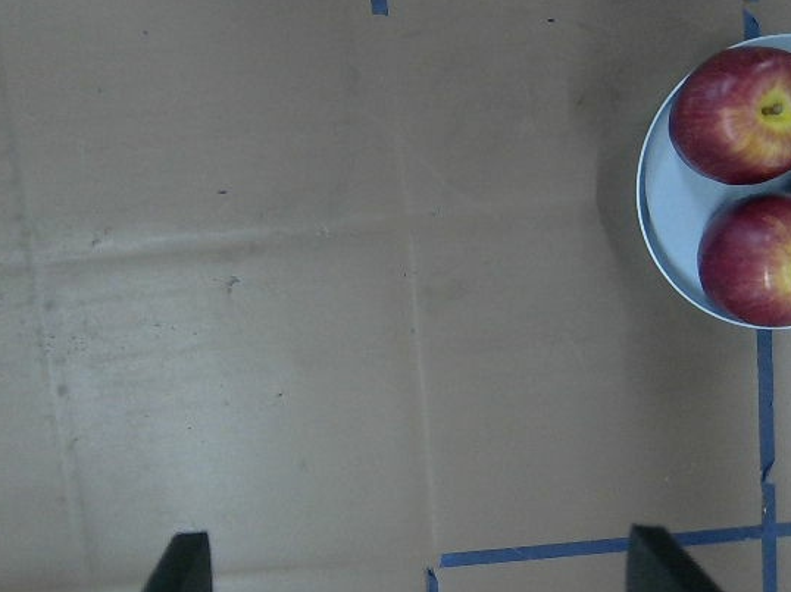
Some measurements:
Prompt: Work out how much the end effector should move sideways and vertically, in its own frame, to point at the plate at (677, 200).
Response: 18.7 cm to the right and 9.4 cm up

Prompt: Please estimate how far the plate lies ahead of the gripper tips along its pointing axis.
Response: 29.3 cm

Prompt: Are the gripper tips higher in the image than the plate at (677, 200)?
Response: no

